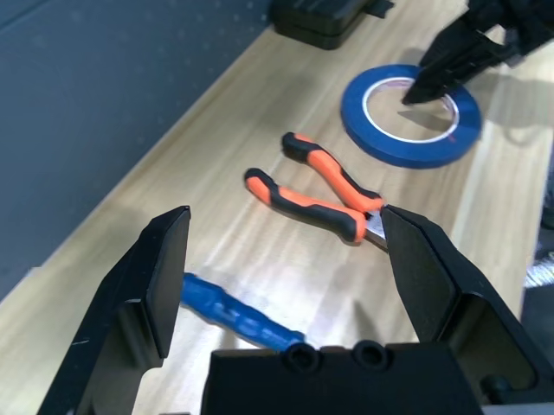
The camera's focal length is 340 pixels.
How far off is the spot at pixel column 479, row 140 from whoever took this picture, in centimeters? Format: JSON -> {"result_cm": 30.4}
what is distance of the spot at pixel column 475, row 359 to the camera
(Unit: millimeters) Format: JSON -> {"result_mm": 83}
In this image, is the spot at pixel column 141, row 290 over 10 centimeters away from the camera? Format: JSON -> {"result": false}
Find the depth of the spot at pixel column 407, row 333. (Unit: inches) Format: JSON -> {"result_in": 8.4}
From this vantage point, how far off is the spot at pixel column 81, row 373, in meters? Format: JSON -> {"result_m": 0.063}
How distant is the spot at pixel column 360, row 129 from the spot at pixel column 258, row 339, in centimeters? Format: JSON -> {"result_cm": 20.0}
